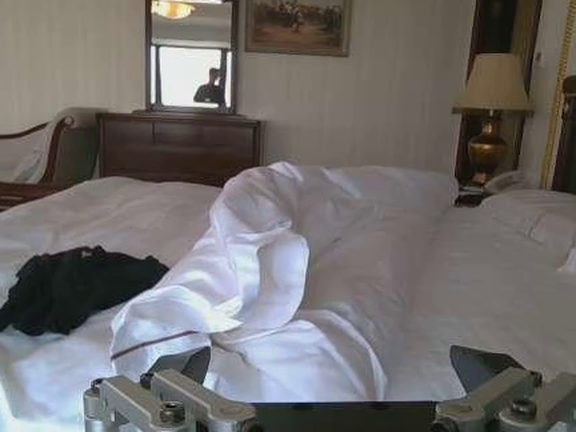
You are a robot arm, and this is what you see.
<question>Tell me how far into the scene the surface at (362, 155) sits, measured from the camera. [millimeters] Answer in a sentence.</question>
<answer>The surface at (362, 155) lies at roughly 4169mm from the camera.</answer>
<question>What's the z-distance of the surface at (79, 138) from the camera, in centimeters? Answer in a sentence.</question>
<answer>In camera coordinates, the surface at (79, 138) has a depth of 366.3cm.</answer>
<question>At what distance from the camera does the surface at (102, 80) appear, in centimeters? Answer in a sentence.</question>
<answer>The estimated depth of the surface at (102, 80) from the camera is 409.8cm.</answer>
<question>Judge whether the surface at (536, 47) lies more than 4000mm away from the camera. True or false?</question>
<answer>false</answer>
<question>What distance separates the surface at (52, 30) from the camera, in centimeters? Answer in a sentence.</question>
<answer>From the viewpoint of this photo, the surface at (52, 30) is 403.2cm away.</answer>
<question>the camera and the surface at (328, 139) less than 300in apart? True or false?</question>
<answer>true</answer>
